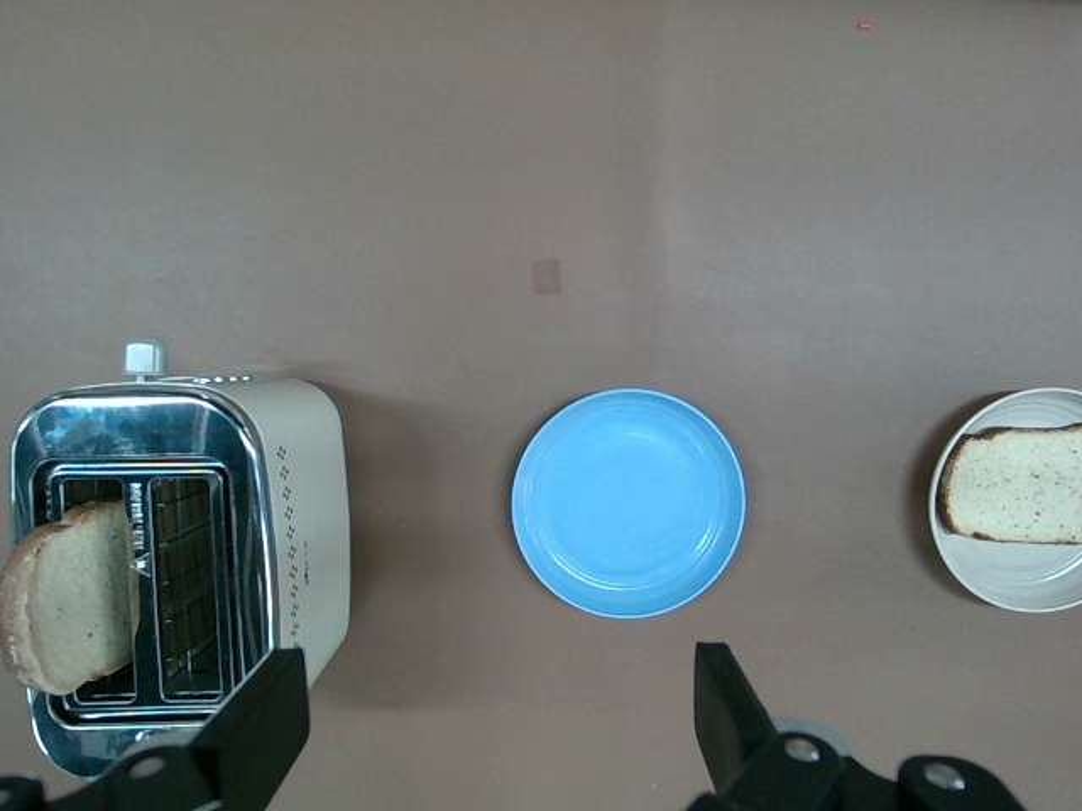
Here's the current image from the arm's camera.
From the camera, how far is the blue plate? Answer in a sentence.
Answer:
I'd say 22in.
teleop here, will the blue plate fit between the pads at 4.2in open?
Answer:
No.
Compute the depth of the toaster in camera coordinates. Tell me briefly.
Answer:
About 15in.
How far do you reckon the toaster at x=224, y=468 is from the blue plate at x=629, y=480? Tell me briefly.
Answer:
Around 13in.
